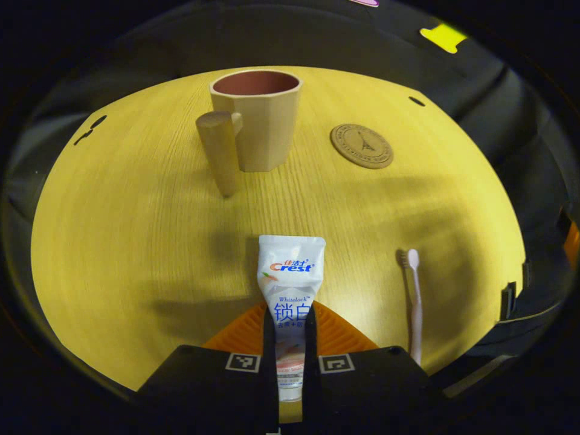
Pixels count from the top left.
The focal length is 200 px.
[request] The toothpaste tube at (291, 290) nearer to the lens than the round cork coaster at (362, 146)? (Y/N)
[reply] Y
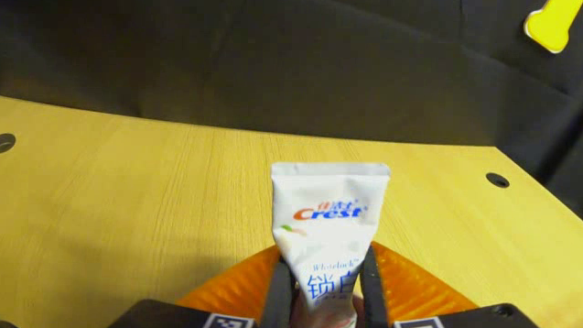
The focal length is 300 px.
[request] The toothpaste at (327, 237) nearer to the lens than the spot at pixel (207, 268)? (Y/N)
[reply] Y
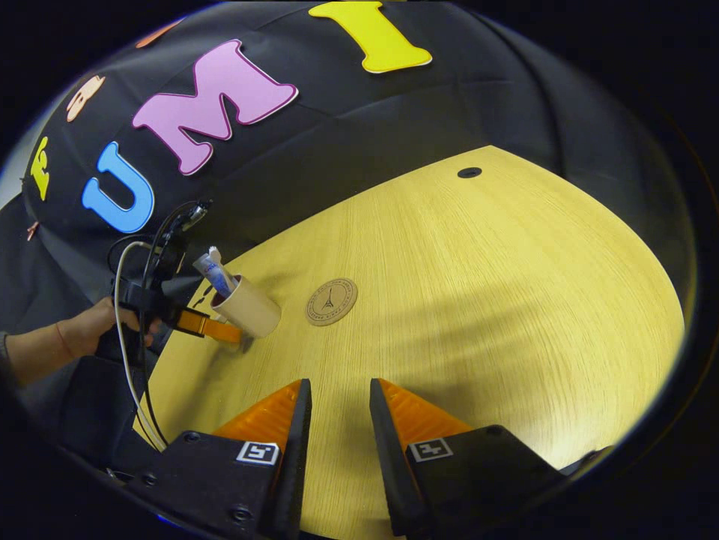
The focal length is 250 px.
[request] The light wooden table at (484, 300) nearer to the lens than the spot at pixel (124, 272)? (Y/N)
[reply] Y
